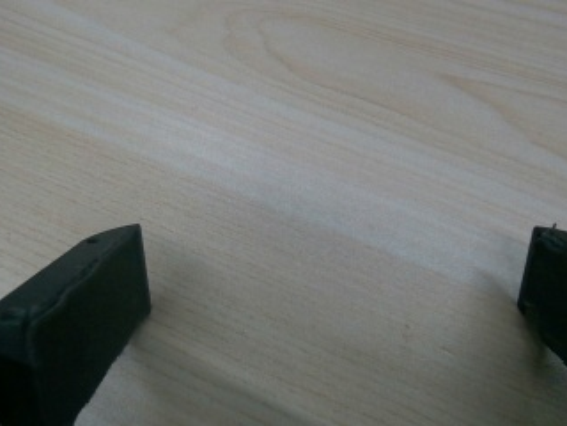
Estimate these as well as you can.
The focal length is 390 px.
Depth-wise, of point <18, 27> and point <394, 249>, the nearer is point <394, 249>.
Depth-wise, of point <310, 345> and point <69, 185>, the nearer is point <310, 345>.
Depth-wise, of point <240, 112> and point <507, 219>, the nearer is point <507, 219>.
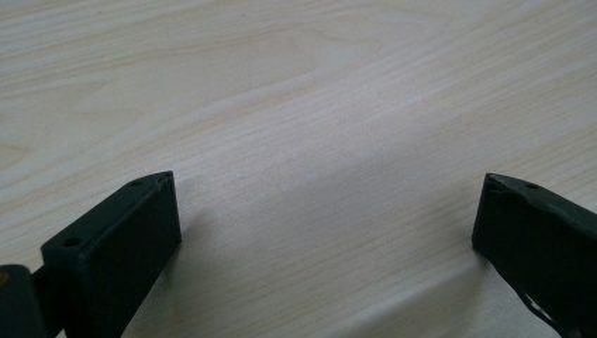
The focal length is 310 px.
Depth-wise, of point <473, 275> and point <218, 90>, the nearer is point <473, 275>.
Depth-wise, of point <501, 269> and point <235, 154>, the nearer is point <501, 269>.
